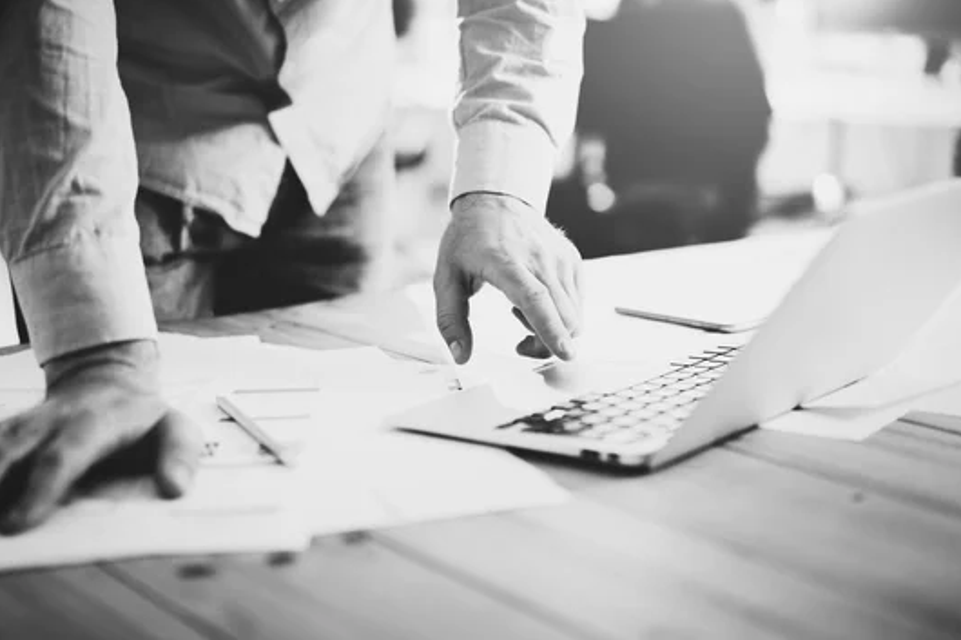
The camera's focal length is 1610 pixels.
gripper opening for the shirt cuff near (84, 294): 8.9 cm
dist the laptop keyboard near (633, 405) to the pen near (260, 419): 26.1 cm
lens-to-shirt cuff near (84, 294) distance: 110.4 cm
